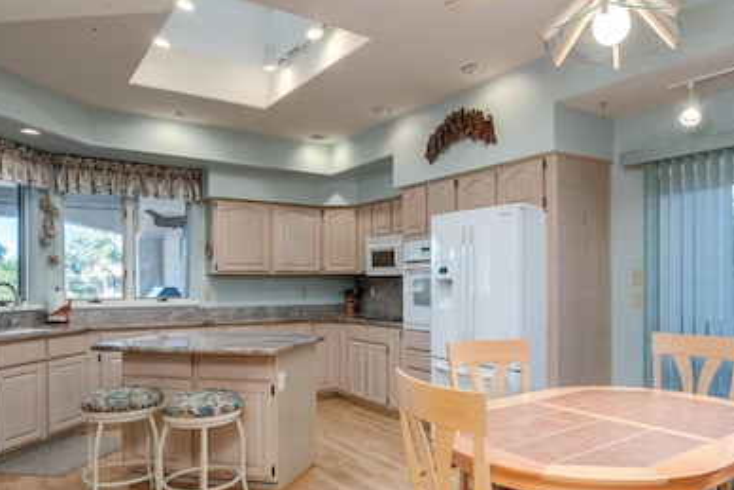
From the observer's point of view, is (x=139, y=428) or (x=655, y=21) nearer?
(x=655, y=21)

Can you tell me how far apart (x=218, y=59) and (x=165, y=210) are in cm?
181

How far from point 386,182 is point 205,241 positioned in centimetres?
200

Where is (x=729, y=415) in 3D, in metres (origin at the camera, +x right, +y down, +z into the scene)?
(1.42, 0.66, 1.93)

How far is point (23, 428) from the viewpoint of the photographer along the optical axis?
157 inches

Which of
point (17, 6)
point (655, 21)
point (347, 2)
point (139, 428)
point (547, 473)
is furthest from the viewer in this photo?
point (139, 428)

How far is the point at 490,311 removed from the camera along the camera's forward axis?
3484 mm

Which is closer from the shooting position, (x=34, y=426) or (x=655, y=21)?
(x=655, y=21)

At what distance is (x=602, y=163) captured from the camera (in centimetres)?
368

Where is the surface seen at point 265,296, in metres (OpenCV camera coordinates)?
(-1.10, 0.59, 6.10)

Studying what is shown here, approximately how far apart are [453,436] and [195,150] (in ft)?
14.7

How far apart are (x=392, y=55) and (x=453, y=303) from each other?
5.64ft

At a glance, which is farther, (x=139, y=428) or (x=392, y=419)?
(x=392, y=419)

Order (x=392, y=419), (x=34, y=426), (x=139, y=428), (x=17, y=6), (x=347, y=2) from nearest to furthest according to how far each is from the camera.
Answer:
1. (x=17, y=6)
2. (x=347, y=2)
3. (x=139, y=428)
4. (x=34, y=426)
5. (x=392, y=419)

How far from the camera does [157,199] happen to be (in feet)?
18.4

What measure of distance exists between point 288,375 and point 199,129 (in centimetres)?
299

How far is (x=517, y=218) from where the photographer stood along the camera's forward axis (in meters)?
3.35

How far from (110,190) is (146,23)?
2.46 meters

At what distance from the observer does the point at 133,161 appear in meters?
5.40

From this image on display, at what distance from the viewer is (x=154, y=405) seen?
296 cm

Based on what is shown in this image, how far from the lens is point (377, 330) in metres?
5.16

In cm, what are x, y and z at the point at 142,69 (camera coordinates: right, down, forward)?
(-164, -129, 425)

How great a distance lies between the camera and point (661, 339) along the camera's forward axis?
2.60m
